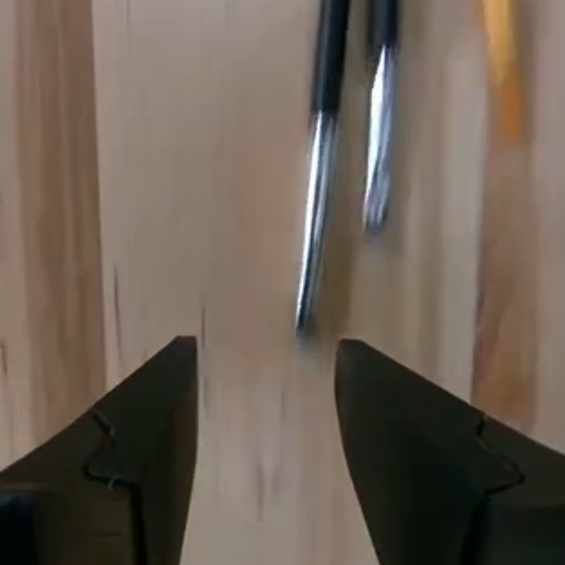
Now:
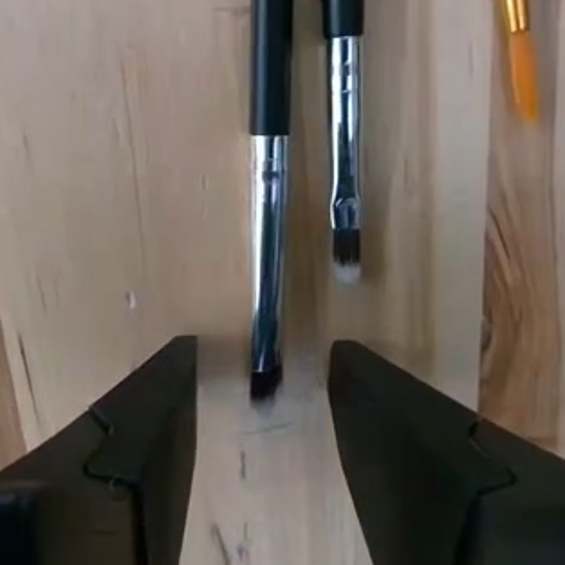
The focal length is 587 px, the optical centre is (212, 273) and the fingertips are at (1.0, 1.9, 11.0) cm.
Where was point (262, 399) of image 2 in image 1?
[306, 340]
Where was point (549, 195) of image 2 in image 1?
[529, 208]
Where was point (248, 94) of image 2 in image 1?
[311, 82]
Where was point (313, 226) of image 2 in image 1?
[351, 204]
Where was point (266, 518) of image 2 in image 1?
[299, 452]
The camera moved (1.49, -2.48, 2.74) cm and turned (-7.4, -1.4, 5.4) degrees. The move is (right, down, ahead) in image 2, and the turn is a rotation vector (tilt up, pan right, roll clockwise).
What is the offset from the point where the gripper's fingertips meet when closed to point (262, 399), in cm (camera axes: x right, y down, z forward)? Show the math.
Match in image 1: (306, 340)
Lens distortion: small
With the camera's turn undone = (306, 340) rotated by (7.4, 1.4, -5.4) degrees = (323, 254)
Shift in y = 254 - 399 = -145 px
Pixels from centre = 254 - 273 = -19 px
Depth = (focal length * move down - pixels from centre * move ahead) / shift = (587 * (-2.48) - (-19) * 2.74) / (-145) = (-1455.76 - (-52.06)) / (-145) = -1403.7 / (-145) = 9.7 cm
Right of the camera = (x - centre x) * depth / focal length = (262 - 212) * 9.7 / 587 = 0.8 cm
Down from the camera = (y - centre y) * depth / focal length = (399 - 273) * 9.7 / 587 = 2.1 cm
From the fingertips = (right, down, depth) - fingertips = (0.8, 2.1, 9.7) - (1.0, 1.9, 11.0) = (-0.2, 0.2, -1.3) cm
Would the fingertips close on that exact spot? yes
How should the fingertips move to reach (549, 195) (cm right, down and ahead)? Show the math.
Match in image 1: (529, 208)
Lens distortion: small
With the camera's turn undone = (529, 208) rotated by (7.4, 1.4, -5.4) degrees = (545, 97)
Shift in y = 97 - 195 = -98 px
Pixels from centre = 97 - 273 = -176 px
Depth = (focal length * move down - pixels from centre * move ahead) / shift = (587 * (-2.48) - (-176) * 2.74) / (-98) = (-1455.76 - (-482.24)) / (-98) = -973.52 / (-98) = 9.9 cm
Right of the camera = (x - centre x) * depth / focal length = (549 - 212) * 9.9 / 587 = 5.7 cm
Down from the camera = (y - centre y) * depth / focal length = (195 - 273) * 9.9 / 587 = -1.3 cm
From the fingertips = (right, down, depth) - fingertips = (5.7, -1.3, 9.9) - (1.0, 1.9, 11.0) = (4.7, -3.2, -1.1) cm
Would the fingertips close on that exact spot? no
